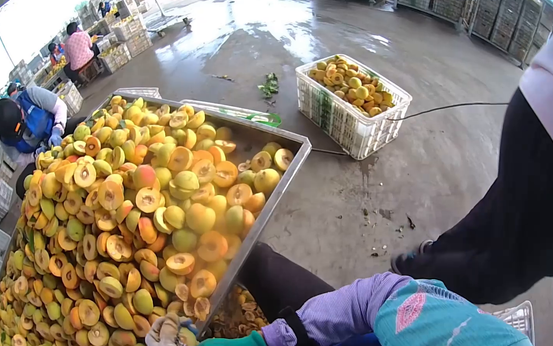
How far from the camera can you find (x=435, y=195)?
0.960 meters

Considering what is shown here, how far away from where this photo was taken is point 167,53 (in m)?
2.250

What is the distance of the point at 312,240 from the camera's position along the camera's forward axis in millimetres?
905

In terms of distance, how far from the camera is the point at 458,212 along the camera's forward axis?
920 mm

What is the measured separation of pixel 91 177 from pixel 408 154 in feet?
4.286

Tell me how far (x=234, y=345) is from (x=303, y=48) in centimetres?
198.7

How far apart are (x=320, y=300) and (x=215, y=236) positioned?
0.258m

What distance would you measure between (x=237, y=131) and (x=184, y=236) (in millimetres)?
350

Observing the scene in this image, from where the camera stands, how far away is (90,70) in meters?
2.234

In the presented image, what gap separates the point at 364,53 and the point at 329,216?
62.16 inches

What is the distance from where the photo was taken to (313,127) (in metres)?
1.287

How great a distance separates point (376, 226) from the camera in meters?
0.911

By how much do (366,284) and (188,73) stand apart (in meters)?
2.102

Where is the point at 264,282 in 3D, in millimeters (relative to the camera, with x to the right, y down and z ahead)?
(-28, 249, 505)

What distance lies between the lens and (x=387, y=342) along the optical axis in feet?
0.642

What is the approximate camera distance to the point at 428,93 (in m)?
1.443

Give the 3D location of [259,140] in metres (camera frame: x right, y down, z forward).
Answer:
(-0.049, -0.091, 0.666)

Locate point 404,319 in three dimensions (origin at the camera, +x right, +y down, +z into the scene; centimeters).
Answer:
(14.0, 15.6, 19.4)
